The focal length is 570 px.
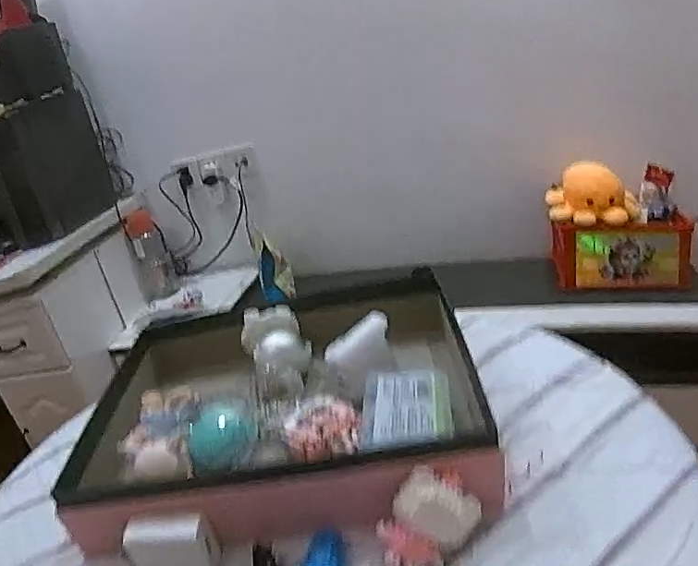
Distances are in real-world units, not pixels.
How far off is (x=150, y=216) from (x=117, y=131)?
0.29 meters

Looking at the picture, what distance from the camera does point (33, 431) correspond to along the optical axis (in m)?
1.31

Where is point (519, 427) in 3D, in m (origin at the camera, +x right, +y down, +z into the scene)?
(0.118, 0.094, 0.370)

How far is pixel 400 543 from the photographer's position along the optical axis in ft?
0.90

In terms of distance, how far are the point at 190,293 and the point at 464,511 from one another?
1247mm

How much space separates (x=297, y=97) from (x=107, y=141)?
0.57 meters

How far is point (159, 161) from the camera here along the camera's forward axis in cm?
152.5

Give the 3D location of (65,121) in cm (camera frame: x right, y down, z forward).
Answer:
(-71.3, -46.4, 133.0)

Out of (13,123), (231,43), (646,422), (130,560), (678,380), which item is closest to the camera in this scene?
(130,560)

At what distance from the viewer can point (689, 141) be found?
1233 mm

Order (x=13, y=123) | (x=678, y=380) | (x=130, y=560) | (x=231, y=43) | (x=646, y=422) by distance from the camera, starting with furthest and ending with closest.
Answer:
1. (x=231, y=43)
2. (x=13, y=123)
3. (x=678, y=380)
4. (x=646, y=422)
5. (x=130, y=560)

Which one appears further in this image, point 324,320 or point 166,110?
point 166,110

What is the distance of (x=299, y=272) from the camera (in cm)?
158.4

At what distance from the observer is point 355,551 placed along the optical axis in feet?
0.97

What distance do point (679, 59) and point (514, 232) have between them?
65.0 centimetres

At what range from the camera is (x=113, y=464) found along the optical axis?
389 millimetres

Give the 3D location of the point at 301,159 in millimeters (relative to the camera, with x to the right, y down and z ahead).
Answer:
(-115, -325, 1461)

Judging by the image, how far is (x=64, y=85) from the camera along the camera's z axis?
134.1 cm

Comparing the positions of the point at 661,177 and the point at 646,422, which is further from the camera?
the point at 661,177

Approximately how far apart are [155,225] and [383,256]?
24.41 inches

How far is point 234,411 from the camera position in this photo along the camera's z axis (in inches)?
15.72

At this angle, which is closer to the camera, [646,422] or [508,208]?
[646,422]

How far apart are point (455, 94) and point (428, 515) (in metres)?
1.23
